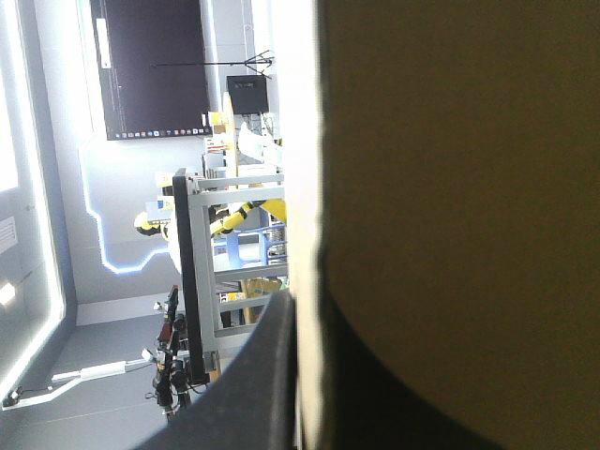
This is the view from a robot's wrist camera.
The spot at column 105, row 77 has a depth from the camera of 537.8 centimetres.
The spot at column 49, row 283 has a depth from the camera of 516.0 centimetres.
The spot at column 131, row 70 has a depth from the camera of 544.4 centimetres.
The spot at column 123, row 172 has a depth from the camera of 556.7 centimetres.
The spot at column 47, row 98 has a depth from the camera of 538.6 centimetres.
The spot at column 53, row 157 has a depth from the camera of 541.5 centimetres.
